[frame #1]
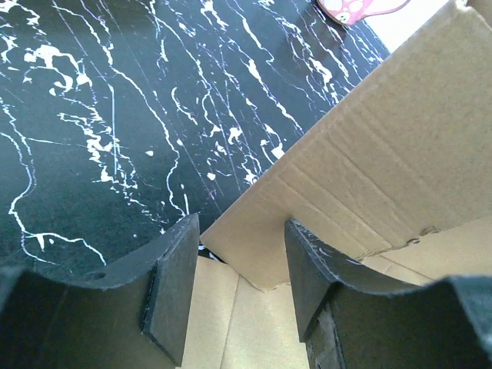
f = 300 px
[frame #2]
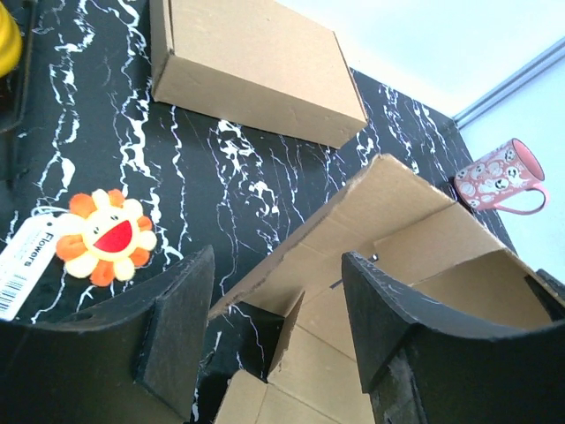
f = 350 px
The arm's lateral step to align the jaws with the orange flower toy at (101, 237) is 127 mm left.
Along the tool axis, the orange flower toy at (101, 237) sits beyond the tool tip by 62 mm.
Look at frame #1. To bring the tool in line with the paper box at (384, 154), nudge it right.
